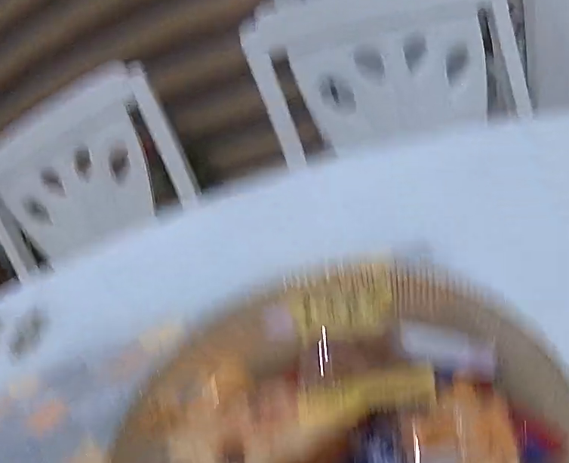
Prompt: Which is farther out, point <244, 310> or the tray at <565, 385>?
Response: Point <244, 310> is further away.

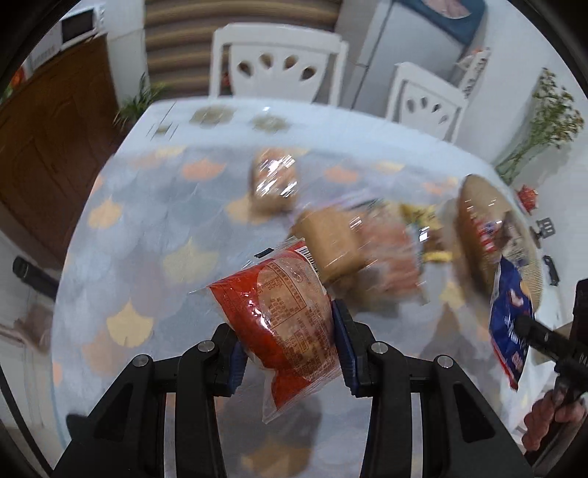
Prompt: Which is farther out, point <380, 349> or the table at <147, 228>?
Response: The table at <147, 228> is further away.

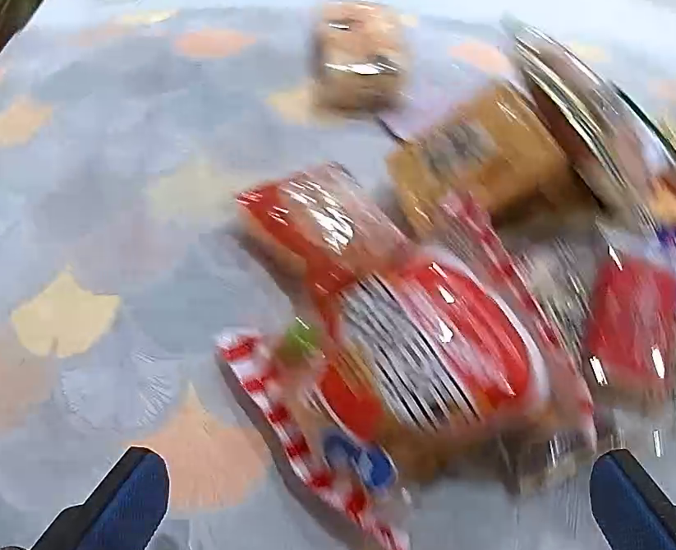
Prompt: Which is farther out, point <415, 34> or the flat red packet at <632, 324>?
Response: Point <415, 34> is further away.

